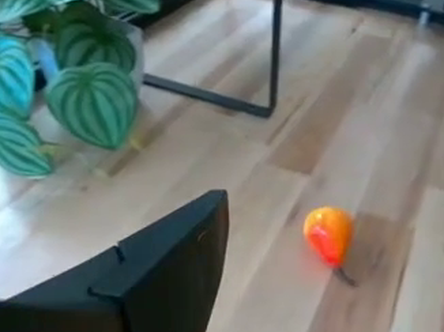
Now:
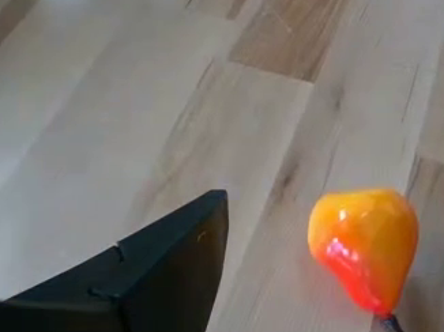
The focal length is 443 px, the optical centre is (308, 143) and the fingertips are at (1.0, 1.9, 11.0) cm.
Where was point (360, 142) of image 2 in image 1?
[330, 202]
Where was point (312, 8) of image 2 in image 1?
[311, 143]
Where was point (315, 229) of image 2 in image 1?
[306, 225]
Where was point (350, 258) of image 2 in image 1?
[322, 234]
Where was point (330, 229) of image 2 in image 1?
[313, 223]
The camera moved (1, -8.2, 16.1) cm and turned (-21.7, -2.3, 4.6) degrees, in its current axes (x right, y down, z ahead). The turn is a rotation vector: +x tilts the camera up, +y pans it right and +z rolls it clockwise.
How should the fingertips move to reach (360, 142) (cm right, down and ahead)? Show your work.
In image 1: (330, 202)
Lens distortion: small
Without the rotation = (330, 202) rotated by (21.7, 2.3, -4.6) degrees = (347, 29)
Parallax in y = 29 − 142 = -113 px
Pixels from centre = 29 − 143 = -114 px
Depth = (focal length × move down − pixels from centre × move ahead) ÷ parallax = (443 × (-8.2) − (-114) × 16.1) ÷ (-113) = (-3632.6 − (-1835.4)) ÷ (-113) = -1797.2 ÷ (-113) = 15.9 cm
Right of the camera = (x − centre x) × depth ÷ focal length = (360 − 308) × 15.9 ÷ 443 = 1.9 cm
Down from the camera = (y − centre y) × depth ÷ focal length = (142 − 143) × 15.9 ÷ 443 = 0.0 cm
From the fingertips = (right, down, depth) − fingertips = (1.9, 0.0, 15.9) − (1.0, 1.9, 11.0) = (0.9, -1.9, 4.9) cm
If I closed now, would that point be between the fingertips? no
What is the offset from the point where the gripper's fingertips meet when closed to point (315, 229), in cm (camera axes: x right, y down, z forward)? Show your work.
In image 1: (306, 225)
Lens distortion: small
Without the rotation = (306, 225) rotated by (21.7, 2.3, -4.6) degrees = (324, 54)
Parallax in y = 54 − 229 = -175 px
Pixels from centre = 54 − 143 = -89 px
Depth = (focal length × move down − pixels from centre × move ahead) ÷ parallax = (443 × (-8.2) − (-89) × 16.1) ÷ (-175) = (-3632.6 − (-1432.9)) ÷ (-175) = -2199.7 ÷ (-175) = 12.6 cm
Right of the camera = (x − centre x) × depth ÷ focal length = (315 − 308) × 12.6 ÷ 443 = 0.2 cm
Down from the camera = (y − centre y) × depth ÷ focal length = (229 − 143) × 12.6 ÷ 443 = 2.4 cm
From the fingertips = (right, down, depth) − fingertips = (0.2, 2.4, 12.6) − (1.0, 1.9, 11.0) = (-0.8, 0.5, 1.6) cm
If I closed now, would that point be between the fingertips? maybe
